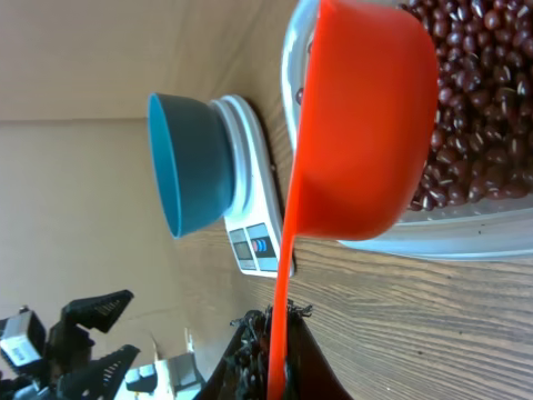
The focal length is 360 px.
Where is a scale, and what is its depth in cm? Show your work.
Position in the image: (252, 216)
Endpoints: (239, 96), (259, 275)
Apparent size = √((259 − 239)² + (275 − 96)²) = 180 px
Real size ≈ 21.0 cm
Distance = focal length × real size ÷ apparent size = 360 × 21.0 ÷ 180 = 42.0 cm
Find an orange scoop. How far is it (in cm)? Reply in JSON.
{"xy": [368, 115], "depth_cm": 8.7}
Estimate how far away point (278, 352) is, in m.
0.068
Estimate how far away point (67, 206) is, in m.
1.032
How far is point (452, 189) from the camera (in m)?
0.140
